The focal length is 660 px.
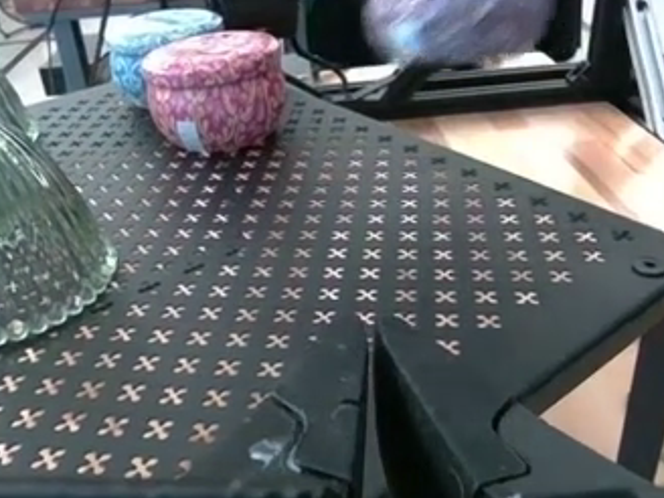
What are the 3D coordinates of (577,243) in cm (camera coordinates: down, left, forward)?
(-0.2, -8.0, 21.6)

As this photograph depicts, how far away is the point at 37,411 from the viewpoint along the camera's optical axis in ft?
0.53

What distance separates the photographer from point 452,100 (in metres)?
0.66

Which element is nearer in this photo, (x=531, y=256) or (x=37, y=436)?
(x=37, y=436)

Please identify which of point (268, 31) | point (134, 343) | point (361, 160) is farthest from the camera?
point (268, 31)

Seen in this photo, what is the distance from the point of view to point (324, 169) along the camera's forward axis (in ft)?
0.90

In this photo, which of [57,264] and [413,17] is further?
[413,17]

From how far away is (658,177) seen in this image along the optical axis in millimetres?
535

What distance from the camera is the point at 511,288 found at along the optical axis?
0.20 m

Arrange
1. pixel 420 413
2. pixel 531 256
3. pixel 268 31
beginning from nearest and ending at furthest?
pixel 420 413
pixel 531 256
pixel 268 31

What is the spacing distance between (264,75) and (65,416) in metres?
0.17

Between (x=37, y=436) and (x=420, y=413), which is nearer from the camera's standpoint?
(x=420, y=413)

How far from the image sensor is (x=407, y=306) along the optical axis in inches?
7.59

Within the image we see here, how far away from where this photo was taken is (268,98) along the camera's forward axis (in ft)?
0.95

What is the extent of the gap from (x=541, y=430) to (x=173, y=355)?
5.05 inches

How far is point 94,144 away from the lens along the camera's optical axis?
30.8cm

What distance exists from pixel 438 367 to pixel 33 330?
144mm

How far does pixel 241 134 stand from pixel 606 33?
49.0 cm

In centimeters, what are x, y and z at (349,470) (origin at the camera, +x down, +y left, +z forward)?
(2.1, -0.2, 6.2)

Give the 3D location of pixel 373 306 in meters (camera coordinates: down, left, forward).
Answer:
(0.017, -0.012, 0.193)

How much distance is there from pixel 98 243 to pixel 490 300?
0.12 m

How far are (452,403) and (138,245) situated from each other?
17.6 centimetres

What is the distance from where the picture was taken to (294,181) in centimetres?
26.5
